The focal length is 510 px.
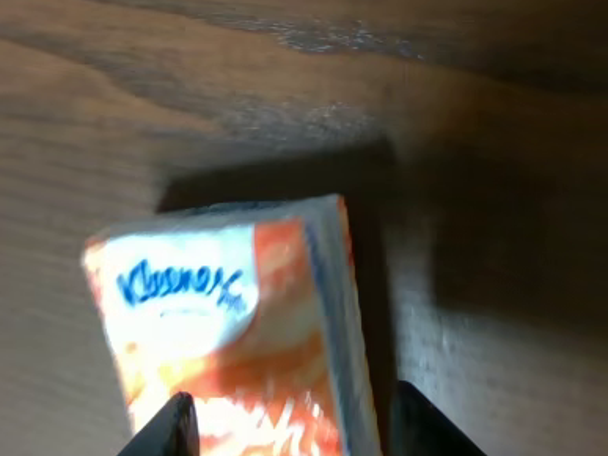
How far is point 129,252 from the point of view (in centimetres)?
10.2

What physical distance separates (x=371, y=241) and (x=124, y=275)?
54 mm

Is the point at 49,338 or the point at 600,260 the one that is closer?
the point at 600,260

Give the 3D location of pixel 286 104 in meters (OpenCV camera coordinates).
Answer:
(-0.004, -0.027, 0.113)

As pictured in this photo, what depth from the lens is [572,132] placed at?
99 mm

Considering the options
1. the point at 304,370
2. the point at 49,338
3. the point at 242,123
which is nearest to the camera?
the point at 304,370

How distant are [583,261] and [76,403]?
14.3cm

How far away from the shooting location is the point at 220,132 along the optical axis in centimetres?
11.9

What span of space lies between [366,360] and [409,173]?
0.044 metres

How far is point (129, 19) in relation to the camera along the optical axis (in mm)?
119

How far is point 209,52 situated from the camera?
11.5 cm

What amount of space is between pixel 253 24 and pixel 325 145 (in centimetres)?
3.0

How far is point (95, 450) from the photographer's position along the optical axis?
15.5 centimetres

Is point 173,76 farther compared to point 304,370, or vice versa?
point 173,76

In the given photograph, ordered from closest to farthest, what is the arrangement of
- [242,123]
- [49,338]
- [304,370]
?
[304,370]
[242,123]
[49,338]

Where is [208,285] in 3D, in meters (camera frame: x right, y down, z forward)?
(-0.018, 0.011, 0.097)

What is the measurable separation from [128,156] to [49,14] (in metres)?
0.040

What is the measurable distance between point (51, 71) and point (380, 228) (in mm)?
92

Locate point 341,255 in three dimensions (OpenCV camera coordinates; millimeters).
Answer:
(8, 6, 109)

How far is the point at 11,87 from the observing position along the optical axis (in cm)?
13.3

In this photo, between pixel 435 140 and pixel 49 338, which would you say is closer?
pixel 435 140

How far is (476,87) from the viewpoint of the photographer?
10.2cm

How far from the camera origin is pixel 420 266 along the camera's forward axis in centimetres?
11.2
